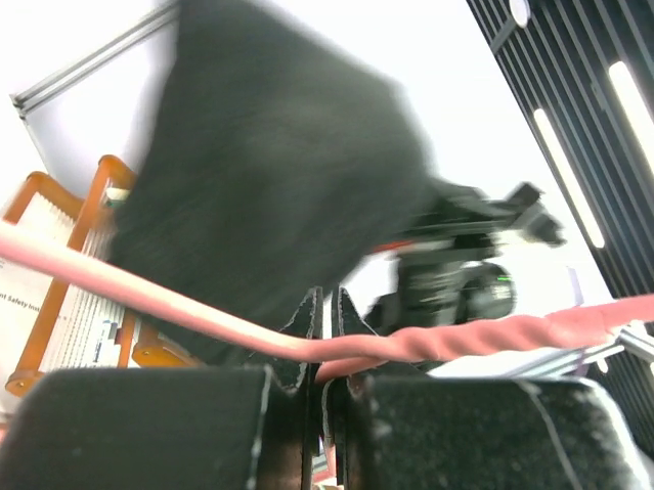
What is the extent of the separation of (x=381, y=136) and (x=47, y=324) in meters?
0.488

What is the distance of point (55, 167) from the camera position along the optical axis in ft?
3.013

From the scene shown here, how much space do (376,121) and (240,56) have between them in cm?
8.8

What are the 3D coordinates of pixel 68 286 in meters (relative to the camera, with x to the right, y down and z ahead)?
(-0.356, 0.058, 0.551)

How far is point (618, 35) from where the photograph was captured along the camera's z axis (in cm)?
187.5

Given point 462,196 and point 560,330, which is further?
point 462,196

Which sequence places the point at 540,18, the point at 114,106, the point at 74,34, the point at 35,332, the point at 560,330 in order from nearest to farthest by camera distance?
the point at 560,330 → the point at 35,332 → the point at 74,34 → the point at 114,106 → the point at 540,18

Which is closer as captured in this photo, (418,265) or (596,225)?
(418,265)

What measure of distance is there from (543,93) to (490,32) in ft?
2.037

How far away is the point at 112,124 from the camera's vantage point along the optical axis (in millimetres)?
895

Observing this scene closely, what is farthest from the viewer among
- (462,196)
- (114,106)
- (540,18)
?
(540,18)

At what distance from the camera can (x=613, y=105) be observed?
2158 millimetres

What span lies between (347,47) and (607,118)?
215.3cm

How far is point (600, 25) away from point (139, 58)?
7.213ft

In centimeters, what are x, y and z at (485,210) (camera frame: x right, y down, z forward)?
(12.3, -2.7, 30.8)

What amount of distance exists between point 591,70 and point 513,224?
8.070 ft

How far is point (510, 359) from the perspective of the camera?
32.54 inches

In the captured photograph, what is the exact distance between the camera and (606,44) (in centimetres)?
198.8

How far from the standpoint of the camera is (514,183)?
0.787 m

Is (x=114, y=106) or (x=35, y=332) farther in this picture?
(x=114, y=106)

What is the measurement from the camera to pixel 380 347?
0.086 meters

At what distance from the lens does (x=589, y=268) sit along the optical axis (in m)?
0.785

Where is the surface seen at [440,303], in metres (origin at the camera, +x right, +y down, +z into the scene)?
(0.095, 0.049, 0.333)
